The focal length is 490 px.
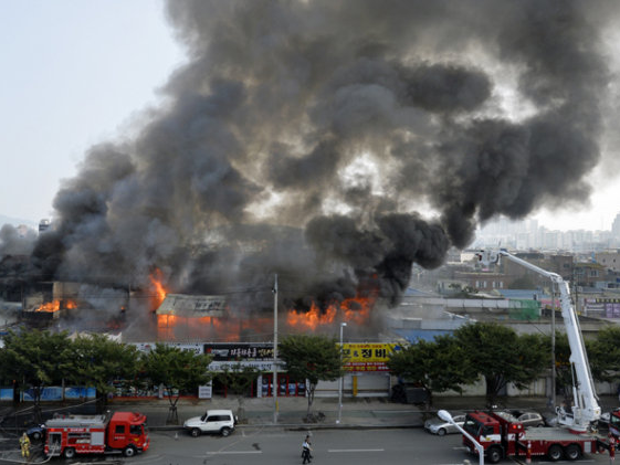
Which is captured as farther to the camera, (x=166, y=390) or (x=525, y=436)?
(x=166, y=390)

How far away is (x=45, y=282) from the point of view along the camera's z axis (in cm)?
4007

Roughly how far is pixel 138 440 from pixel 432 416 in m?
14.2

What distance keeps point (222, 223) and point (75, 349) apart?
2535cm

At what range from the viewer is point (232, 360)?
28.2 meters

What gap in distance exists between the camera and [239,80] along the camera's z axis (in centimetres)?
4971

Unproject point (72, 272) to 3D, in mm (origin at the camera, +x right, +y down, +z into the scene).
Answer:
(-20692, 3457, 41858)

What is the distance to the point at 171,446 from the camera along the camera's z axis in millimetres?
20181

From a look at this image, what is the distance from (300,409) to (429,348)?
777 cm

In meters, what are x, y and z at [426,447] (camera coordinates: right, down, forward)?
(4.84, 9.00, 20.45)

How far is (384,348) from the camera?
95.8 ft

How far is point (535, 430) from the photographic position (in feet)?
63.5

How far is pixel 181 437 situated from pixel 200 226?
27403 mm

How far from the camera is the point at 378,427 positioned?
2346 cm

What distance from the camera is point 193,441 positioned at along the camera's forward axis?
2096 centimetres

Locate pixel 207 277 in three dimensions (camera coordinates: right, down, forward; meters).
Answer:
(-9.27, 4.08, 43.60)

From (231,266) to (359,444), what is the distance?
1038 inches

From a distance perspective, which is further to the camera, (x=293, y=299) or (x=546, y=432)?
(x=293, y=299)

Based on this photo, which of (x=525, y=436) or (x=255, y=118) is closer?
(x=525, y=436)

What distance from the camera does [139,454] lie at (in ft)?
63.0

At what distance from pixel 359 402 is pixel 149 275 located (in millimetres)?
22247

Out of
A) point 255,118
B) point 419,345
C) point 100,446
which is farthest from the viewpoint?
point 255,118

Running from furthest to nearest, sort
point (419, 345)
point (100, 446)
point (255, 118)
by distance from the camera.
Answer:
point (255, 118)
point (419, 345)
point (100, 446)
